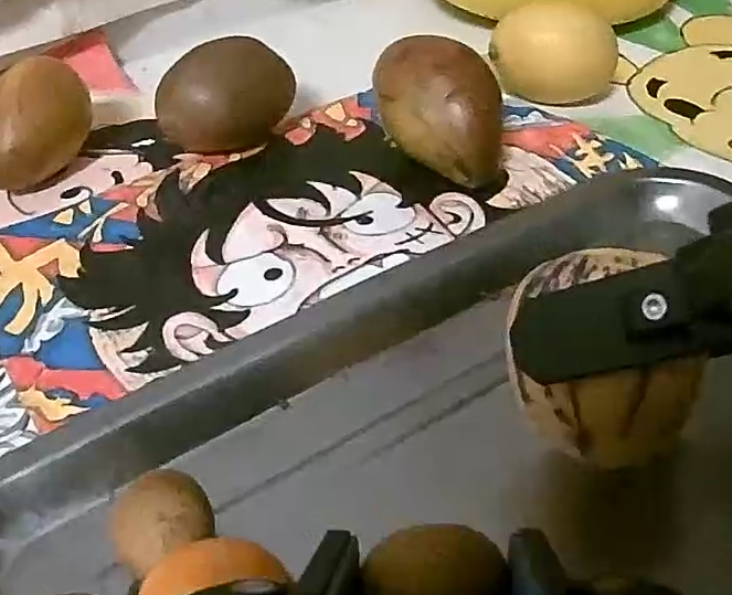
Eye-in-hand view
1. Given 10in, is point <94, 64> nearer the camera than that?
No
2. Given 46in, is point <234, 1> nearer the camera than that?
Yes
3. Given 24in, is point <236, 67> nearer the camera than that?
Yes
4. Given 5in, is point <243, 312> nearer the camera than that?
No
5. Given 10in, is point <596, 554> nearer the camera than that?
Yes
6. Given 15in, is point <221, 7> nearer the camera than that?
No
